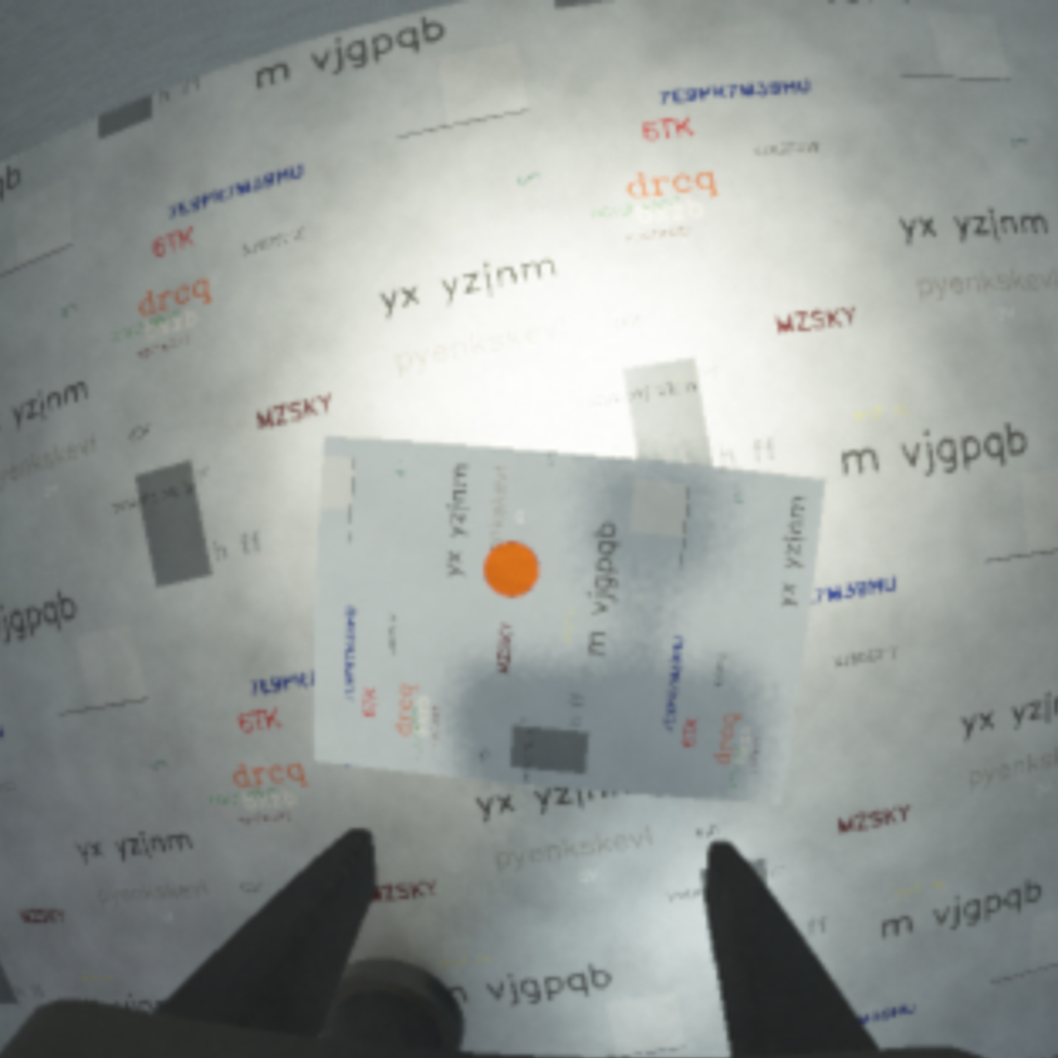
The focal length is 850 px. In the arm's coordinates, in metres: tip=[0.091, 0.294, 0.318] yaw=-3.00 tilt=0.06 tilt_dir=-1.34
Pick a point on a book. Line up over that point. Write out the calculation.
Book: at (599, 637)
Where the gripper would land: (577, 633)
Offset right in the picture ≈ 0.011 m
Offset up in the picture ≈ -0.002 m
Picture right, in the arm's axes = (cos(yaw), sin(yaw)) = (cos(-3.00), sin(-3.00)) = (-0.990, -0.141)
Picture up, in the arm's axes = (-sin(yaw), cos(yaw)) = (0.141, -0.990)
Move = offset right × picture right + offset up × picture up = 0.011 × (-0.990, -0.141) + (-0.002) × (0.141, -0.990) = (-0.011, 0.000) m
Target = tip + move = (0.091, 0.294) + (-0.011, 0.000) = (0.080, 0.294) m
Distance to move = √((-0.011)² + 0.000²) = 0.011 m
Lined up already (within 0.02 m)? 0.011 < 0.02, so yes
